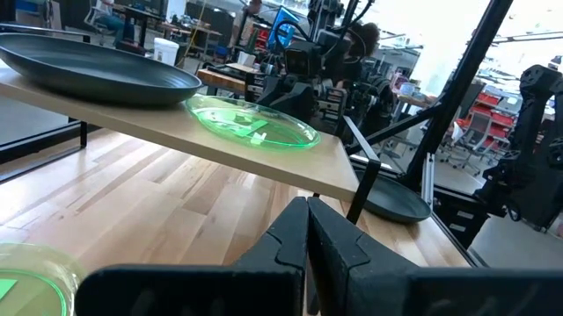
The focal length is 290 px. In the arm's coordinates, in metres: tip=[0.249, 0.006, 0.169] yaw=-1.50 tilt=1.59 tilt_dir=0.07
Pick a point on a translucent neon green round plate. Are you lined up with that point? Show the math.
Translucent neon green round plate: pixel (243, 121)
Spot straight below the gripper: below the picture
Gap right in the picture ≈ -0.052 m
Gap up in the picture ≈ 0.230 m
Picture right, in the arm's axes = (cos(yaw), sin(yaw)) = (cos(-1.50), sin(-1.50)) = (0.071, -0.997)
Picture up, in the arm's axes = (-sin(yaw), cos(yaw)) = (0.997, 0.071)
Move = gap right · picture right + gap up · picture up = -0.052 · (0.071, -0.997) + 0.230 · (0.997, 0.071) = (0.226, 0.068) m
Goal = tip + move = (0.249, 0.006) + (0.226, 0.068) = (0.475, 0.074) m
Distance to move = √(0.226² + 0.068²) = 0.236 m
Lined up (within 0.02 m)? 0.236 ≥ 0.02, so no
